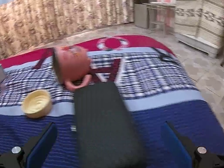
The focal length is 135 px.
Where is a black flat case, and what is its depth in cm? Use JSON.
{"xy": [106, 128], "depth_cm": 16.6}
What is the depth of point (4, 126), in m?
0.186
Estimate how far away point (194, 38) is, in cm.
150.3
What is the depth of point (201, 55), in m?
1.456
